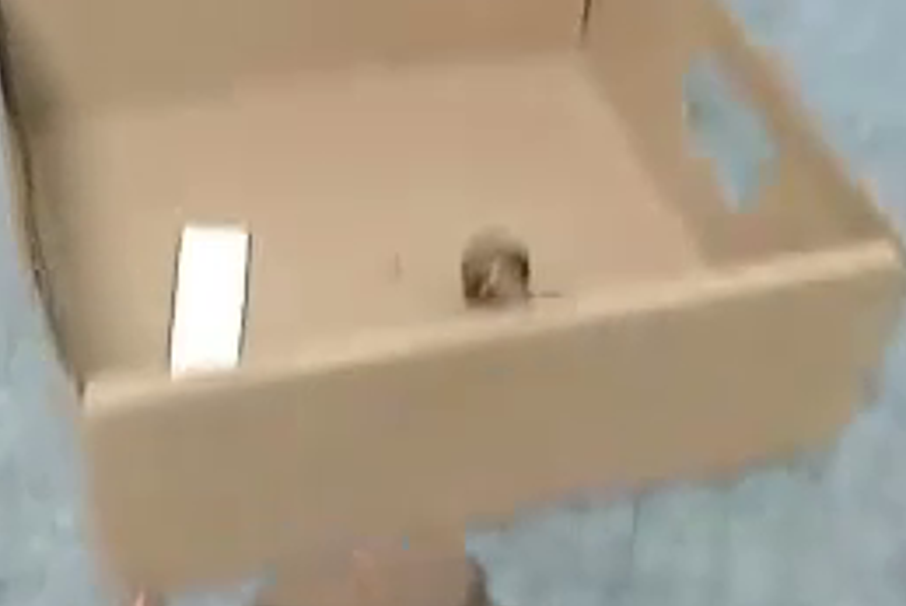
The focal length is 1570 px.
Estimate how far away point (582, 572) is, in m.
0.38
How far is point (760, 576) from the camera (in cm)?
38.1
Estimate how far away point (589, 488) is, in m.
0.38
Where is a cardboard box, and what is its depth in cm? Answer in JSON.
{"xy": [369, 68], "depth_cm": 49.6}
